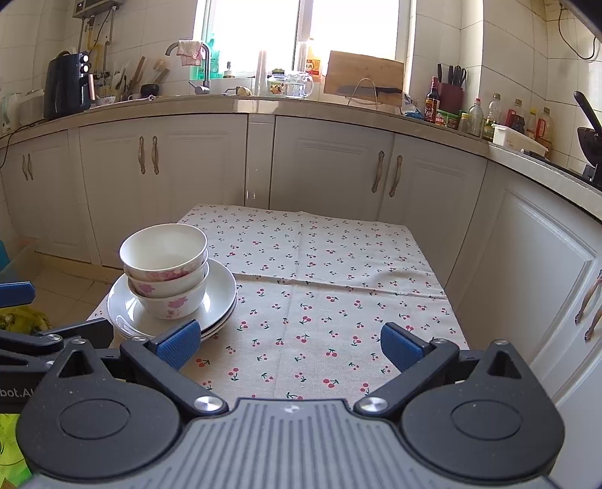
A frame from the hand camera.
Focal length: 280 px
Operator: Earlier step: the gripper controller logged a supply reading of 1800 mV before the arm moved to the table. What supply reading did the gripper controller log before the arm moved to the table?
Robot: The gripper controller logged a supply reading of 1800 mV.
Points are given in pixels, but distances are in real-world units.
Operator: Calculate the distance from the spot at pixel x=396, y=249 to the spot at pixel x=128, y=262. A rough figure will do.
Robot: Around 52 centimetres.
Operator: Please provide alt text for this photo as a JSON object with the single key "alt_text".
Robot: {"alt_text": "A robot gripper facing a kitchen table with a patterned cloth and a stack of bowls on plates, with white cabinets and a counter behind."}
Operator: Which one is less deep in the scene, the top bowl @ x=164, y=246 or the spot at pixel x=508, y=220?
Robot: The top bowl @ x=164, y=246.
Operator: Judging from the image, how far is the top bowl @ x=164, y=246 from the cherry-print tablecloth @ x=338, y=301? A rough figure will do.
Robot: My estimate is 27 centimetres.
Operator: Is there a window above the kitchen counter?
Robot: Yes, there is.
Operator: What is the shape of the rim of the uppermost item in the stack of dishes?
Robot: The rim is round.
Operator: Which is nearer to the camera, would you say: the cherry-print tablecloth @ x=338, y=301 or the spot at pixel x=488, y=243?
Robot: The cherry-print tablecloth @ x=338, y=301 sits closer.
